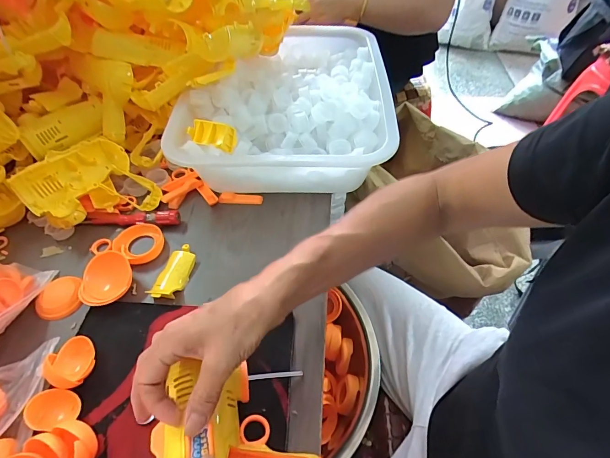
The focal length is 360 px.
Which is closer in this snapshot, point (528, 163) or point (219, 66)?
point (528, 163)

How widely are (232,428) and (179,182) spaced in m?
0.34

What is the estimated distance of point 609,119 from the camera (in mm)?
228

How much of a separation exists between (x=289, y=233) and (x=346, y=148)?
0.455 feet

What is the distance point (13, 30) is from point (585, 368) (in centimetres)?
68.9

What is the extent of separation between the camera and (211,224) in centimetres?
47.5

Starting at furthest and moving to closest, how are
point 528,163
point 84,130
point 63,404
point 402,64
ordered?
point 402,64
point 84,130
point 63,404
point 528,163

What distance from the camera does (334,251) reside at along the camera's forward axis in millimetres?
293

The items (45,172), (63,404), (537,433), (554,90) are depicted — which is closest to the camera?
(537,433)

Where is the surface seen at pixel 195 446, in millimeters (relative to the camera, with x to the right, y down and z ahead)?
(-80, 158, 258)

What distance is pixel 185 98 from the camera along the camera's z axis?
19.47 inches

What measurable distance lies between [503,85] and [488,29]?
39.0cm

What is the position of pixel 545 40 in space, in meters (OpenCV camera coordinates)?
(1.127, -0.883, 1.662)

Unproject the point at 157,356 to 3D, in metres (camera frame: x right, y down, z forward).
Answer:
(-0.107, 0.093, 0.258)

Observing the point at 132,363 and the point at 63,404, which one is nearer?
the point at 63,404

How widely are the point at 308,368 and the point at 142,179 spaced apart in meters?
0.34

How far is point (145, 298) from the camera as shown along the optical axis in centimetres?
40.0

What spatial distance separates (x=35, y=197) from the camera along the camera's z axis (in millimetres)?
443

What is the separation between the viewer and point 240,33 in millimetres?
490

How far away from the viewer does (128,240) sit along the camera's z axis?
17.89 inches

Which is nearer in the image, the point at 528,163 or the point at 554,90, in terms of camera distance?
the point at 528,163

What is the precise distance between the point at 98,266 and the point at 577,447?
44.0 centimetres

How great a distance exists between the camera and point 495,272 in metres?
0.60
